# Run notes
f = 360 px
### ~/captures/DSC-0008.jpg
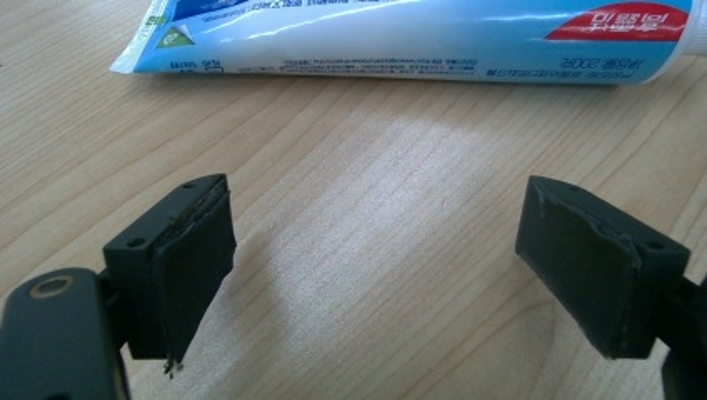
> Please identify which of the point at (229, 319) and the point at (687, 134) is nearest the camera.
The point at (229, 319).
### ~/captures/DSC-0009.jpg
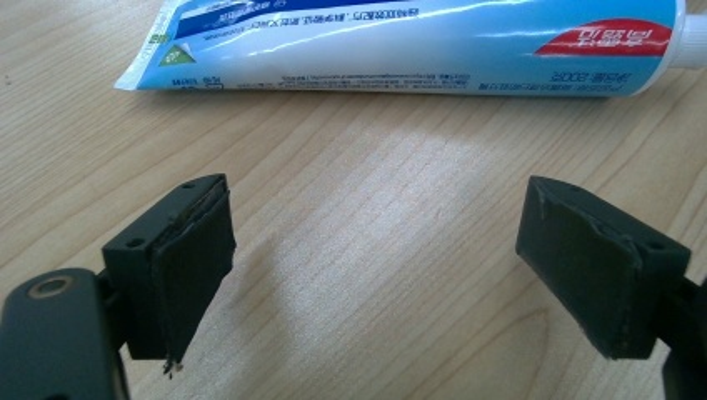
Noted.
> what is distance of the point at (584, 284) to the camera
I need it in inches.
2.9 in.
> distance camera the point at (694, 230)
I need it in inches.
4.6 in.
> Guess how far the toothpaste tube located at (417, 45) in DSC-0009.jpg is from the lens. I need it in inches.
4.7 in.
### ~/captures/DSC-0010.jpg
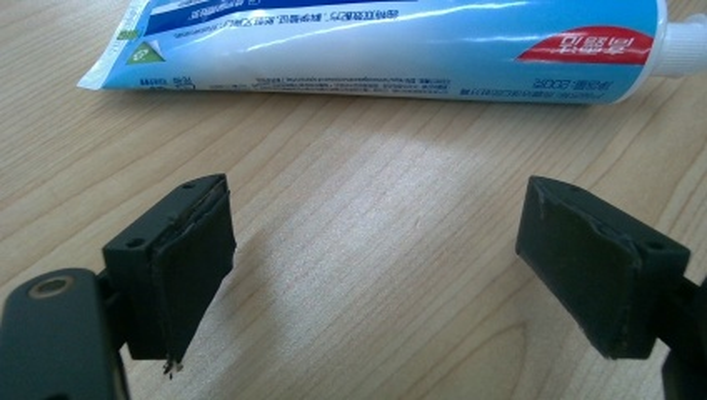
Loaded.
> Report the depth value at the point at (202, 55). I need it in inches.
4.8 in.
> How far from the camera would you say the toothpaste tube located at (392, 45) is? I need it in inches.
4.5 in.
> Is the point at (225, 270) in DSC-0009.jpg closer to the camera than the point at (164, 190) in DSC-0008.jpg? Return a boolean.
True
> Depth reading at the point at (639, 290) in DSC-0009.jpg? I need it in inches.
2.5 in.
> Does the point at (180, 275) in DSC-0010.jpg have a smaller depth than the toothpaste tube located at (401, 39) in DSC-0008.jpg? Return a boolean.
True
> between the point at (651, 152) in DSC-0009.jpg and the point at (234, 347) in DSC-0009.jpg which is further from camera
The point at (651, 152) in DSC-0009.jpg.
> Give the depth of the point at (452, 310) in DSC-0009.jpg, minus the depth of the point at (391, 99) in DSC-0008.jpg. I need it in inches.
-1.1 in.
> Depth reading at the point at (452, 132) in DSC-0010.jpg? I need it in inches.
5.2 in.
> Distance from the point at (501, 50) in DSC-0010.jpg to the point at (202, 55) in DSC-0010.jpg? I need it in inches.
3.9 in.
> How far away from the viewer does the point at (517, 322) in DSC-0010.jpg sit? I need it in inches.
4.1 in.
